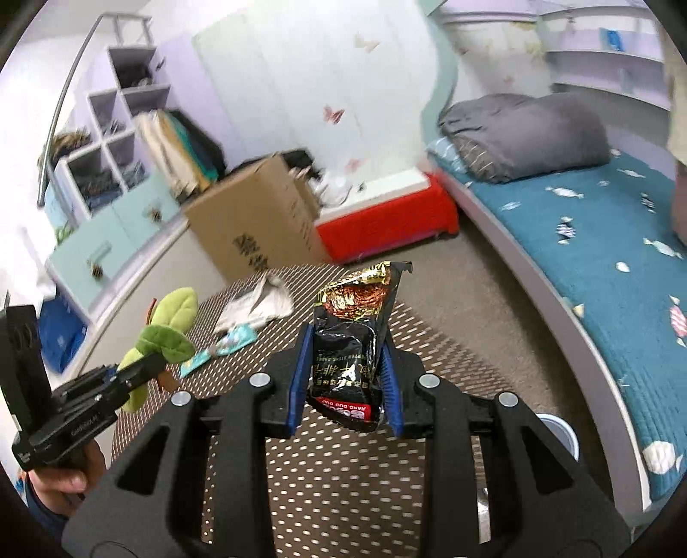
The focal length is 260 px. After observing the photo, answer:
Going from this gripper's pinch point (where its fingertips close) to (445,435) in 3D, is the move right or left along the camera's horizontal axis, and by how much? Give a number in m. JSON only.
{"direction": "right", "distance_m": 0.025}

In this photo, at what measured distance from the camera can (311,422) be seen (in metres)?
0.231

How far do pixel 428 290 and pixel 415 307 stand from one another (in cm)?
11.8

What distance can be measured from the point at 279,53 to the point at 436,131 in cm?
109.6

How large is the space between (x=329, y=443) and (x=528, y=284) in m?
0.785

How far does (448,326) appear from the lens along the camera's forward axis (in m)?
1.073

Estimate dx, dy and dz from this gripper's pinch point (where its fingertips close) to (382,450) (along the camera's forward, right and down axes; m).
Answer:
(0.056, 0.031, 0.123)

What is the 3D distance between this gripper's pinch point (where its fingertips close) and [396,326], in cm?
17.5

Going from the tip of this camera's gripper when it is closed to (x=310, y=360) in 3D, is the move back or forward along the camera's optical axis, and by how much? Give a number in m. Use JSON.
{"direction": "back", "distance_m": 0.027}

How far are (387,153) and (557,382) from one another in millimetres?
1546

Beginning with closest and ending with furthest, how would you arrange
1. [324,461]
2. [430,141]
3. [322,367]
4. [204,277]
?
[322,367] → [324,461] → [204,277] → [430,141]

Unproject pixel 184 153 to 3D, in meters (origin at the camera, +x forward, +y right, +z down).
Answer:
(1.098, -0.834, -0.578)

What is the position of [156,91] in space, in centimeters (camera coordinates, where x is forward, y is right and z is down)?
(106.1, -118.1, -108.2)

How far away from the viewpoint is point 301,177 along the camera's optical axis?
1.391 meters

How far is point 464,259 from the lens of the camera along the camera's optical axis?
1.349 m

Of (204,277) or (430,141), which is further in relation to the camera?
(430,141)

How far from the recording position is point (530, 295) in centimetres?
69.6

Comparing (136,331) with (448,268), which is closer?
(136,331)

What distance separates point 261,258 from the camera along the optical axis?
1182 millimetres

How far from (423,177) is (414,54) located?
0.803m

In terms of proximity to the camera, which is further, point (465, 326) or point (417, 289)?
point (417, 289)

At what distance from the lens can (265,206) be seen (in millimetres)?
1036

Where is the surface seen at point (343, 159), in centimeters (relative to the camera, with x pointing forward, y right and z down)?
(160.8, -1.2, -67.1)

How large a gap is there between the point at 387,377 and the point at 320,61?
1.706m

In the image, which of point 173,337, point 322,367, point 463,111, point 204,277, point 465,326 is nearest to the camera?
point 322,367

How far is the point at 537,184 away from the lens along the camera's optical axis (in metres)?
0.888

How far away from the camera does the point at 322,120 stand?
1.462m
